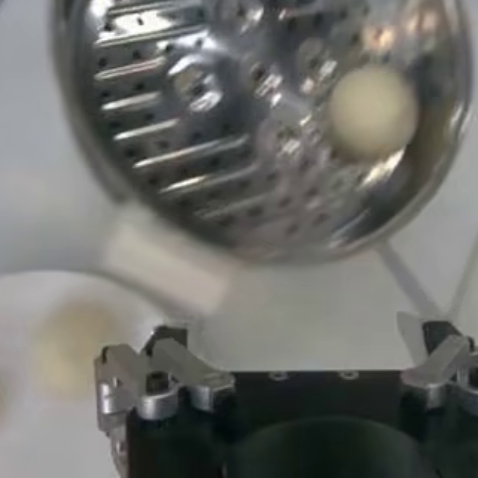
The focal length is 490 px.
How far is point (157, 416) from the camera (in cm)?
14.0
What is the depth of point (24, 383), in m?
0.451
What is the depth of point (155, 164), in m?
0.362
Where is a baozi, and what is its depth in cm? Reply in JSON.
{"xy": [374, 107], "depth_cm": 38.2}
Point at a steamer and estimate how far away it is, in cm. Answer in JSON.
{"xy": [142, 18], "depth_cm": 36.1}
